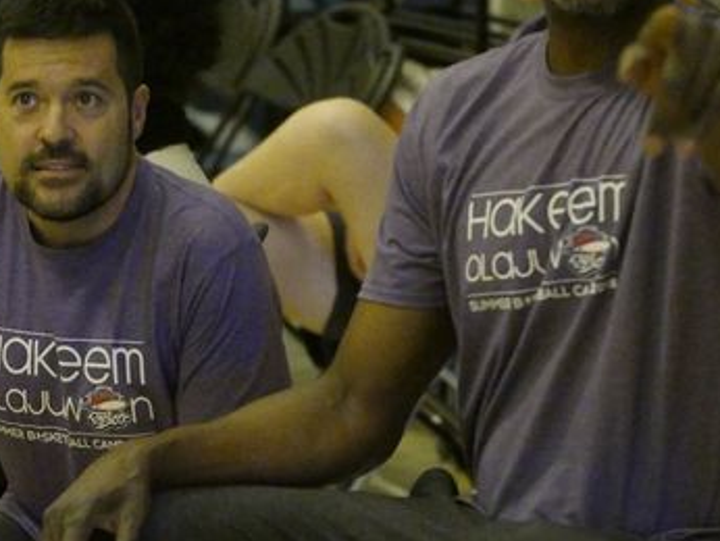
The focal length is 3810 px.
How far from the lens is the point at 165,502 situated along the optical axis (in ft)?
12.7

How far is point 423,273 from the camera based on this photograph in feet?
13.3

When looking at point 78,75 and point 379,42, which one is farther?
point 379,42

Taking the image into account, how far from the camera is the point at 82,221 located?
4529 mm

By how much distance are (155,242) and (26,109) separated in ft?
0.72

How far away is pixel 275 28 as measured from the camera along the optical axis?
9.31m

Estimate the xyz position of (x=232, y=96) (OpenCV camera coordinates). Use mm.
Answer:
(-317, -431, 9432)

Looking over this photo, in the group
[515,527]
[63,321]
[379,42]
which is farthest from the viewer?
[379,42]

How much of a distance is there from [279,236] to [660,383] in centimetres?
349

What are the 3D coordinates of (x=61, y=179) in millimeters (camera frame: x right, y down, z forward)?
(-350, -106, 4455)

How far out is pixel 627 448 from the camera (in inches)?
148

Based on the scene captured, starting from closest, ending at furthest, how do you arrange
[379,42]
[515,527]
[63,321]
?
[515,527], [63,321], [379,42]

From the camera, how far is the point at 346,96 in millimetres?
8239

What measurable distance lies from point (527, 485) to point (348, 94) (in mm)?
4460

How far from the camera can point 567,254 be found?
12.4ft

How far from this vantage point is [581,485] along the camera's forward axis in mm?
3762

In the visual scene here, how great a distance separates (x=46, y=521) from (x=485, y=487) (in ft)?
1.49

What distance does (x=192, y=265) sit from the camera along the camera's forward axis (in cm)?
445

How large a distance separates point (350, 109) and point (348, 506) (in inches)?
133

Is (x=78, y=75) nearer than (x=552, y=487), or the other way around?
(x=552, y=487)

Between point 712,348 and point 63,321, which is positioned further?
point 63,321

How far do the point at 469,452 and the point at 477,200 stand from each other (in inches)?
11.7

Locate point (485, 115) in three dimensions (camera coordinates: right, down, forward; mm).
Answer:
(132, -162, 3990)
